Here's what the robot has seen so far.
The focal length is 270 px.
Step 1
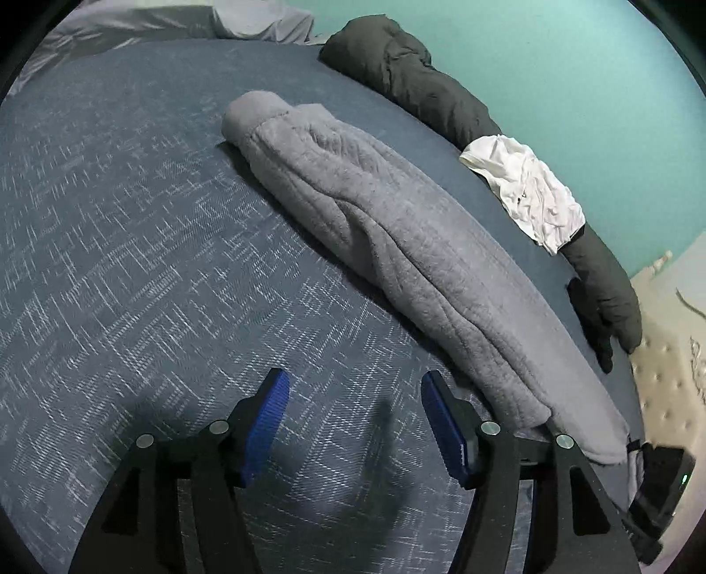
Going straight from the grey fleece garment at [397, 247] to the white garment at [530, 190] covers 72.7 centimetres.
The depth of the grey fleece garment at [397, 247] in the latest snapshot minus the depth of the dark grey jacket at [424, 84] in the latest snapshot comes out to -40.1 centimetres.
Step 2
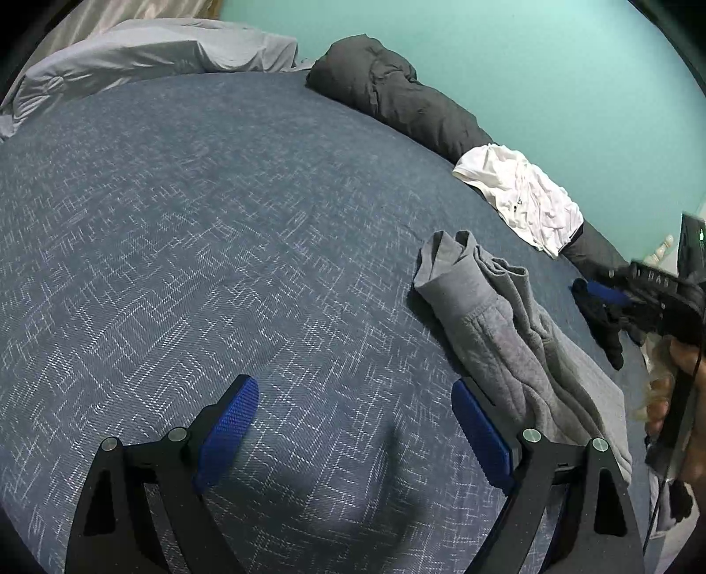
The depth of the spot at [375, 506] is 12.2 centimetres.
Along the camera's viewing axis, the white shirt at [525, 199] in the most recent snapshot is 63.4 centimetres out.
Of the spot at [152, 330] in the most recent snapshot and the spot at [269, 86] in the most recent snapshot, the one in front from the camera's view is the spot at [152, 330] in the most recent snapshot.
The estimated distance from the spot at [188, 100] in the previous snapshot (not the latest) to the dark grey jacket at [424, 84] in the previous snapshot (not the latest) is 65.5 centimetres.
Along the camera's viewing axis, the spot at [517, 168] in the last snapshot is 65.5 centimetres out.
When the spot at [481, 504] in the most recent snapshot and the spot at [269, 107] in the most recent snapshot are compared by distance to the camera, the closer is the spot at [481, 504] in the most recent snapshot.
